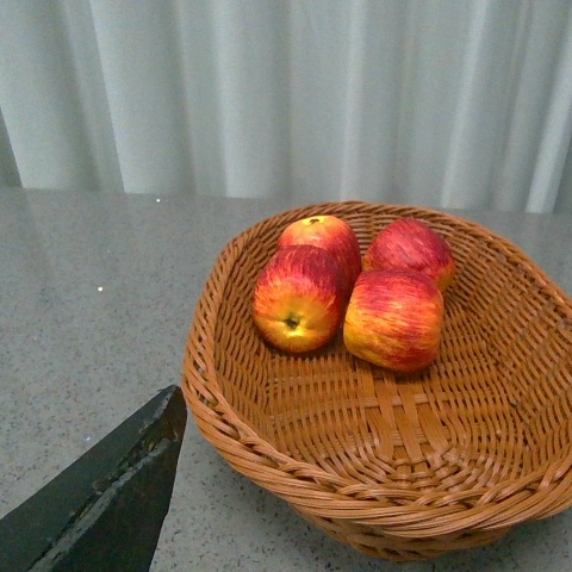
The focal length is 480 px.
How far must I translate sideways so my jaws align with the apple basket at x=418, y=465? Report lengths in cm.
right 3.7 cm

how far ahead along the gripper direction is the apple basket
Report lengths in cm.
~9.9 cm

According to the camera on the gripper, do we move up or down to point at the apple basket?
down

